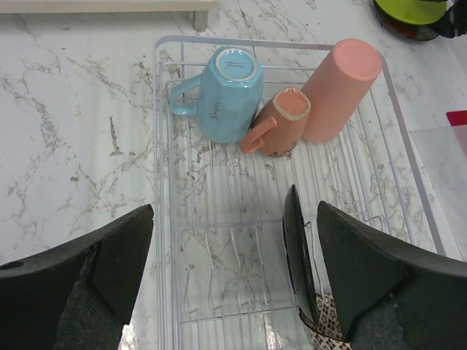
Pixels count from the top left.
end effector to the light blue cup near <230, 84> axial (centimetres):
19.0
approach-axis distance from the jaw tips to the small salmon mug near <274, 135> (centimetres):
18.8
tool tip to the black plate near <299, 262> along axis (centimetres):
2.1
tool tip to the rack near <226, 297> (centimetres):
24.8
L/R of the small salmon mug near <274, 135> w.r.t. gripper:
right
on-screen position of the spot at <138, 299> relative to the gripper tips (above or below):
below
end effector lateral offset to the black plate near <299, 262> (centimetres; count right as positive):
5.6
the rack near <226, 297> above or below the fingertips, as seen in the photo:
below
